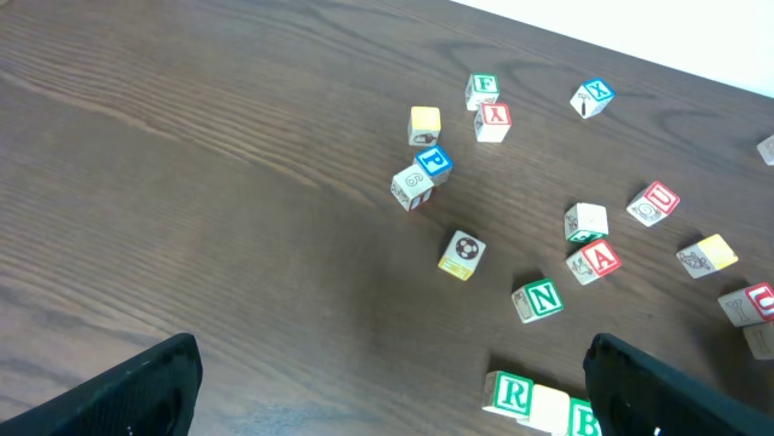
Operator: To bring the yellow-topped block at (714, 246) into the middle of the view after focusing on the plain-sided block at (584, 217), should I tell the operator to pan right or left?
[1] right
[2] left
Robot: [1]
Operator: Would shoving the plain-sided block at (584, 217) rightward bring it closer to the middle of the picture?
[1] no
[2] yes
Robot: [1]
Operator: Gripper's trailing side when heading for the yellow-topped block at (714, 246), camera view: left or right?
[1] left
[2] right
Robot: [1]
